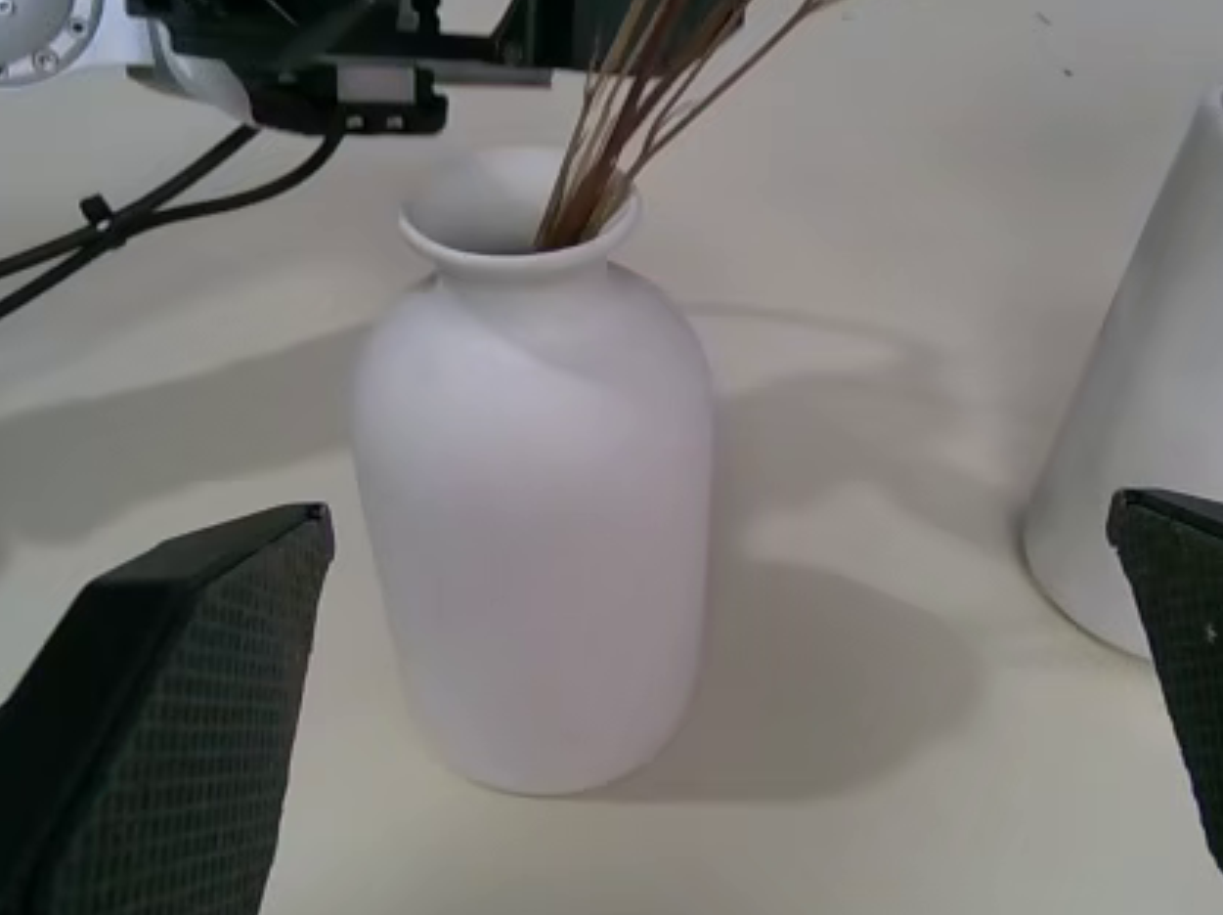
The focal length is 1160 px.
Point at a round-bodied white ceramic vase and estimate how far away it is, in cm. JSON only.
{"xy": [532, 388], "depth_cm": 20.1}
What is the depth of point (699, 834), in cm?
25.5
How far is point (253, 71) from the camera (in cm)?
22.0
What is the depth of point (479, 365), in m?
0.202
